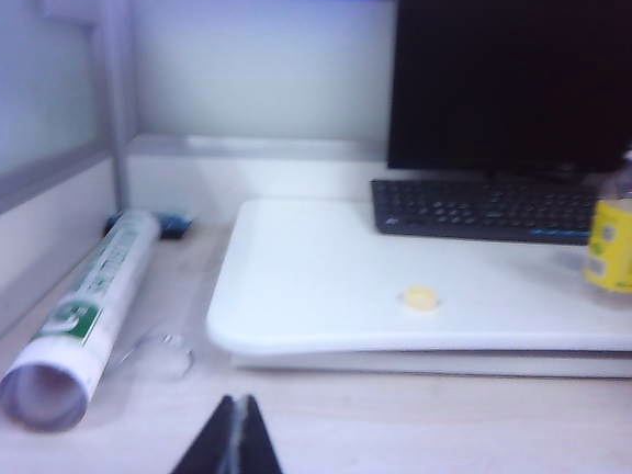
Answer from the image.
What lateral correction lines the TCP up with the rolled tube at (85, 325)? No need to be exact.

Left by 18 centimeters

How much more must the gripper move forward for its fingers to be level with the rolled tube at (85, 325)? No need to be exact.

27 centimeters

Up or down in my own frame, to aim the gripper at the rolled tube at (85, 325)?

Down

